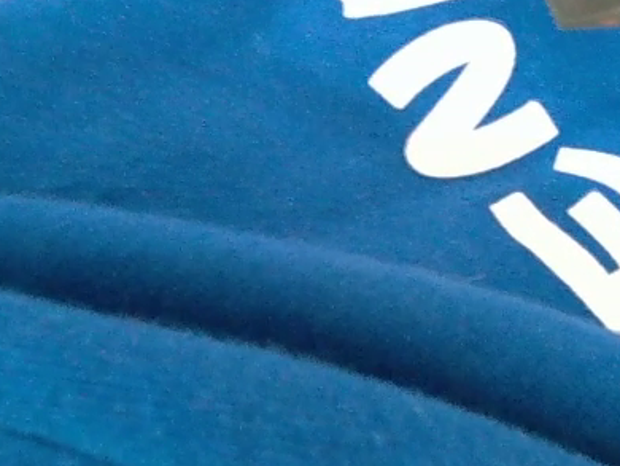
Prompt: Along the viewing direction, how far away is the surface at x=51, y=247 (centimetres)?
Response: ~7.8cm

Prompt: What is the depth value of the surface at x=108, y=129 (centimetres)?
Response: ~10.2cm

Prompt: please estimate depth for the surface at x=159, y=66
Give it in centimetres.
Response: ~10.8cm

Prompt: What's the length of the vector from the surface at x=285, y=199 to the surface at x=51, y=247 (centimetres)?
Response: ~3.7cm

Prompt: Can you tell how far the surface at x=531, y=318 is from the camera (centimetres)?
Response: ~7.9cm

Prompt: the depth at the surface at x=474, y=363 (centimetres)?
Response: ~7.7cm

